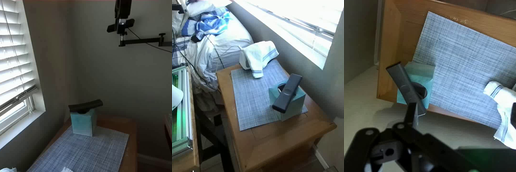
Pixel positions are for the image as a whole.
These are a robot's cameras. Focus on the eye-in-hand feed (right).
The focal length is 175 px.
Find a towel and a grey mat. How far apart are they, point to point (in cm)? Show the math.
Towel: pixel (508, 102), depth ~ 62.9 cm
Grey mat: pixel (468, 59), depth ~ 64.8 cm
Gap across the image ~ 20.9 cm
Depth gap = 64.8 - 62.9 = 1.9 cm
Straight-line distance = sqrt(gap across the image**2 + depth gap**2) = sqrt(20.9**2 + 1.9**2) = 21.0 cm
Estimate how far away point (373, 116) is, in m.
0.777
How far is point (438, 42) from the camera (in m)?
0.636
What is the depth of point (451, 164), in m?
0.074
